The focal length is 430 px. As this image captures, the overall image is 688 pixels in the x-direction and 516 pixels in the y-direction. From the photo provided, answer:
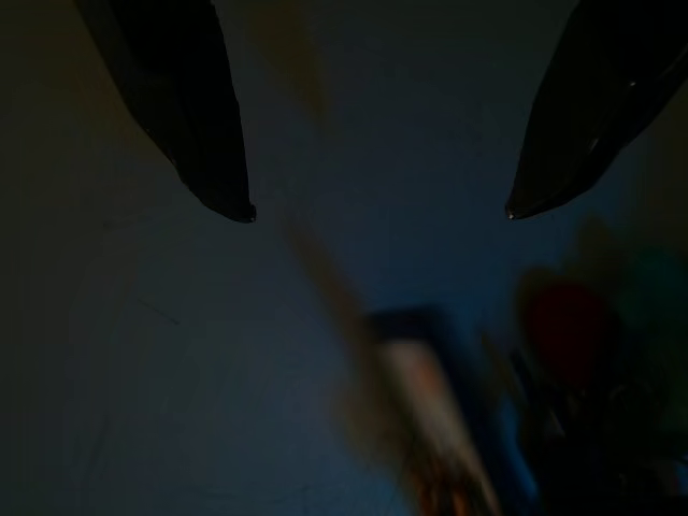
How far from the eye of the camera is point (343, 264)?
0.688ft

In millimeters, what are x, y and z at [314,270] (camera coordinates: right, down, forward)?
(-14, 3, 206)

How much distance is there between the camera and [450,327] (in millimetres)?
217

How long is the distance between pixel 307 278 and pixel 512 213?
11.3 cm

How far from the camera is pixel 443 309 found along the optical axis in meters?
0.22

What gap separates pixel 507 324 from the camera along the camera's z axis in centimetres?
22.7

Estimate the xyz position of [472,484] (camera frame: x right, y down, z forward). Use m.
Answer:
(0.060, 0.103, 0.199)

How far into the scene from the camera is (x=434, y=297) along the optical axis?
21.9cm

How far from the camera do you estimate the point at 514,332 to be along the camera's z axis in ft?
0.74

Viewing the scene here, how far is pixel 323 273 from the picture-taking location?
0.21 metres

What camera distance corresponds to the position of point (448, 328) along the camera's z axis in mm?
217

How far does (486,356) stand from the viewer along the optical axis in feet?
0.72

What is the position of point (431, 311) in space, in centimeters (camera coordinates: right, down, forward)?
(4.4, 2.4, 21.7)
